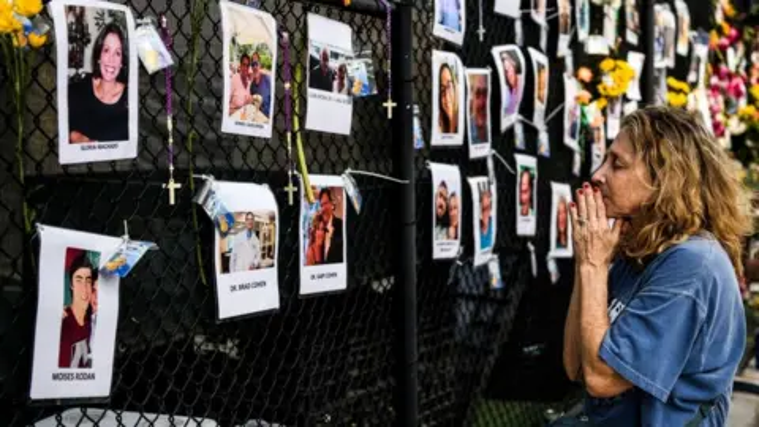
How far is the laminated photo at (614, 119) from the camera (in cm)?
515.6
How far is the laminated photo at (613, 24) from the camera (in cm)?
506.6
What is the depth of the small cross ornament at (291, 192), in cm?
261.9
